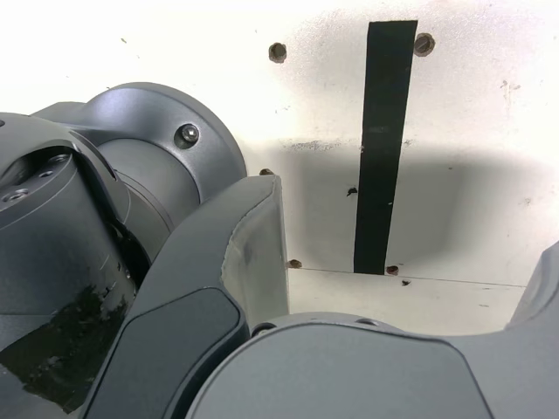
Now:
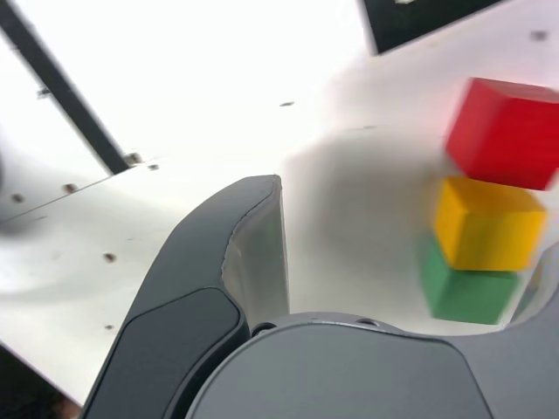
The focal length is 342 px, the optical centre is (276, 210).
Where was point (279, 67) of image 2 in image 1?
out of view
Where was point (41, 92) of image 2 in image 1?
[351, 190]
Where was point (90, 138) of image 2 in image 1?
[364, 241]
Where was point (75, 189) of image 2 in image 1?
[301, 267]
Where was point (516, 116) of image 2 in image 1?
out of view
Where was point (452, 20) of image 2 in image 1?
out of view
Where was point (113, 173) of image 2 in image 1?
[357, 271]
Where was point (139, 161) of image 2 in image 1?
[395, 273]
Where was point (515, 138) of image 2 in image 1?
out of view
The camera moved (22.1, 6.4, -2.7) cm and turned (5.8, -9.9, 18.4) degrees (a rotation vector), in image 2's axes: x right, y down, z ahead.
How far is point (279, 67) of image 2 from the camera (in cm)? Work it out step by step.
In image 1: out of view, so can't triangulate
Estimated depth ≈ 18.6 cm
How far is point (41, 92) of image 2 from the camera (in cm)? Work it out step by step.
In image 1: (351, 190)
Lens distortion: small
Corrected for the turn = (351, 190) rotated by (-5.8, 9.9, -18.4) degrees = (409, 190)
Shift in x = 409 − 41 = 368 px
Pixels from centre = 409 − 276 = 133 px
Depth = (focal length × move right − pixels from centre × move ahead) / shift = (342 × 22.1 − 133 × (-2.7)) / 368 = (7558.2 − (-359.1)) / 368 = 7917.3 / 368 = 21.5 cm
